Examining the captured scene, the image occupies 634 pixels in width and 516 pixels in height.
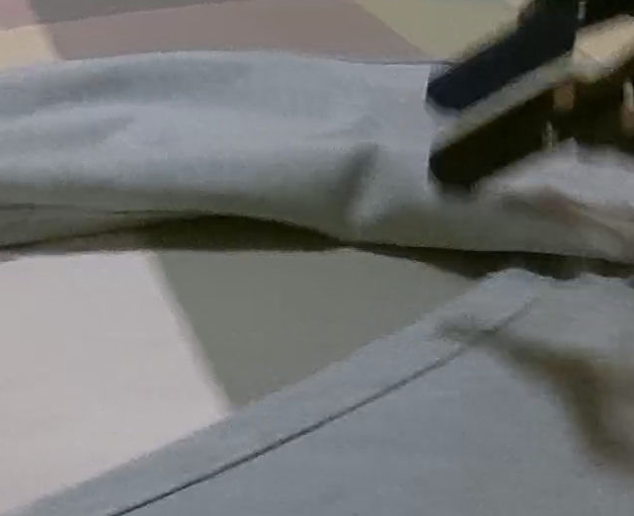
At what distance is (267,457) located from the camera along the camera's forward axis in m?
0.209

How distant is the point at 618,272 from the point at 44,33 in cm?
36.9

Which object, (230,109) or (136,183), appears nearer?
(136,183)

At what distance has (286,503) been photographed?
197 mm

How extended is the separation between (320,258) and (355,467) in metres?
0.103

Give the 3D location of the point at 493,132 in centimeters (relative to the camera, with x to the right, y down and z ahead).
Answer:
(5.9, -4.2, 23.8)

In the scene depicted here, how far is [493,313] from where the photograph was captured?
0.900ft

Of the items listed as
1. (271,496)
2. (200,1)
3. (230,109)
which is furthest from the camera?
(200,1)

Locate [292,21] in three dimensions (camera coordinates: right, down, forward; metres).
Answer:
(-0.012, -0.171, 0.515)

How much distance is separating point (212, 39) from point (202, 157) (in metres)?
0.216

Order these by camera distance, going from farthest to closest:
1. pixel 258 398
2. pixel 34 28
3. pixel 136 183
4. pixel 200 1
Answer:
1. pixel 200 1
2. pixel 34 28
3. pixel 136 183
4. pixel 258 398

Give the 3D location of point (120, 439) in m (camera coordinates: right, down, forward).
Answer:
(-0.058, 0.054, 0.211)

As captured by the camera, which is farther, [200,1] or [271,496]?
[200,1]

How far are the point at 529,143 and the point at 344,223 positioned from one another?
90 millimetres

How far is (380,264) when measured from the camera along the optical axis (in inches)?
11.69

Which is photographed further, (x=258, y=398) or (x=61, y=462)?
(x=258, y=398)

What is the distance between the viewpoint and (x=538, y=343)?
26.7 centimetres

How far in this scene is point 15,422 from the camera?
0.209m

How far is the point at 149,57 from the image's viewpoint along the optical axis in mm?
380

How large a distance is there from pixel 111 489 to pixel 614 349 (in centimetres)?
19.5

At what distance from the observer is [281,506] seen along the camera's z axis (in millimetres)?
197

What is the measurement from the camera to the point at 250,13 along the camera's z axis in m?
0.519

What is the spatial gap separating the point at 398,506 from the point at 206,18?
0.391 meters
